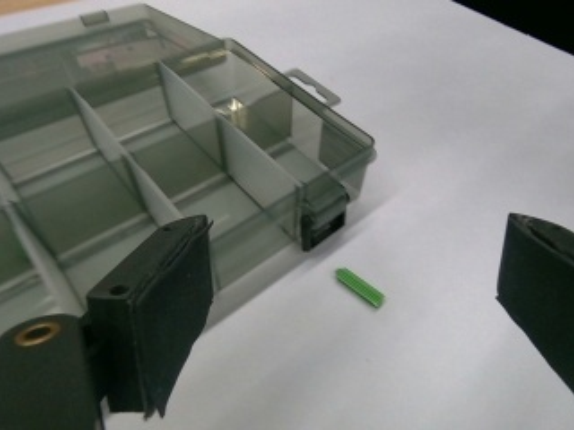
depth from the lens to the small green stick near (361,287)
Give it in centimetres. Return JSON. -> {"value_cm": 17.9}
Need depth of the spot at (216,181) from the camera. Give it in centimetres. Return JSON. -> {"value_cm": 22.4}
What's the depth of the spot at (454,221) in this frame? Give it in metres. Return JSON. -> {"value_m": 0.210}
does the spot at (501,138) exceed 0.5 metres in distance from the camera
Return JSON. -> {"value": false}
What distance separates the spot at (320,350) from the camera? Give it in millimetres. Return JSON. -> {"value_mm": 164}
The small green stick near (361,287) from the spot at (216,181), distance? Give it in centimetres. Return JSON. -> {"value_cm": 10.1}
